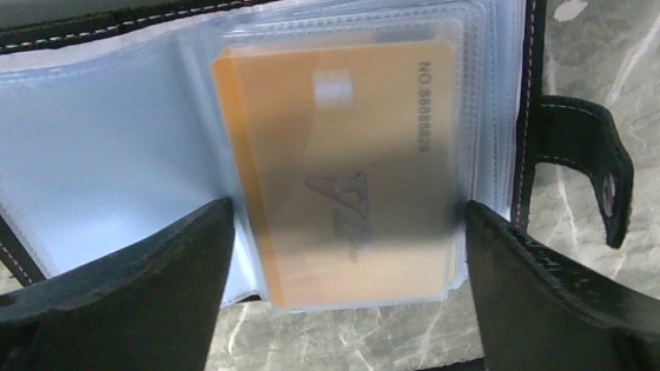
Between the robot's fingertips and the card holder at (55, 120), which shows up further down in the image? In the image, the robot's fingertips appear further down.
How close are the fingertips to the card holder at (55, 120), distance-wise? My estimate: 7.8 cm.
